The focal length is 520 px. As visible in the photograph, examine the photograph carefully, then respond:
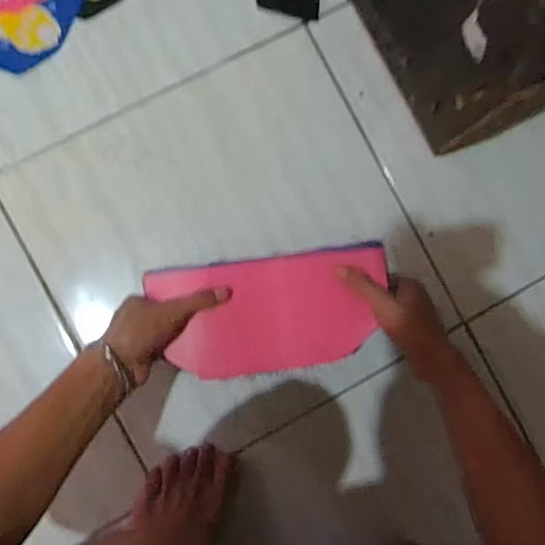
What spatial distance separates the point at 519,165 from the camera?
2.057ft

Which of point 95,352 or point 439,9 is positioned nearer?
point 95,352

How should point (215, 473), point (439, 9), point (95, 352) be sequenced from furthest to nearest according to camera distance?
point (215, 473)
point (439, 9)
point (95, 352)

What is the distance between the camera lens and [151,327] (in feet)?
1.48

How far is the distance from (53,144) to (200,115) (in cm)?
16.5

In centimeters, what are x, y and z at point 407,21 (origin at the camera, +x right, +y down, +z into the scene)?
(14.3, -26.6, 55.6)

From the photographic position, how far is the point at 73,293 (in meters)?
0.58

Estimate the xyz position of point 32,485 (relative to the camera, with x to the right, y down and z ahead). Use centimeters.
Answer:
(-16.6, 14.8, 36.4)

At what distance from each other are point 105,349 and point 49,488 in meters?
0.11

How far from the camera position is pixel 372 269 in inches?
20.50

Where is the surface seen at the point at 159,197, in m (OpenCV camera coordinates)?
(-0.127, -0.084, 0.590)

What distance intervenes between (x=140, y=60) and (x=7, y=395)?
1.305ft

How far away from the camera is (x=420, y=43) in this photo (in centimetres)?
55.0

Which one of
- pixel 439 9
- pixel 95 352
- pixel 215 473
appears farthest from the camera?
pixel 215 473

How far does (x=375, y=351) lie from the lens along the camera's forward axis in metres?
0.59

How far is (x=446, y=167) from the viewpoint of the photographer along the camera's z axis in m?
0.62

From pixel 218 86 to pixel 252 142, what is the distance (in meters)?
0.07

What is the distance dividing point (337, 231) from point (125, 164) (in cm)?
25.1

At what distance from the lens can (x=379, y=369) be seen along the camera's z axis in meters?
0.59

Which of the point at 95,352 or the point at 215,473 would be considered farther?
the point at 215,473

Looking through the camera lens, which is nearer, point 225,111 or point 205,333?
point 205,333

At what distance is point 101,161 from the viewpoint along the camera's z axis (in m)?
0.58

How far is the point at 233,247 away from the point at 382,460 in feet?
0.98
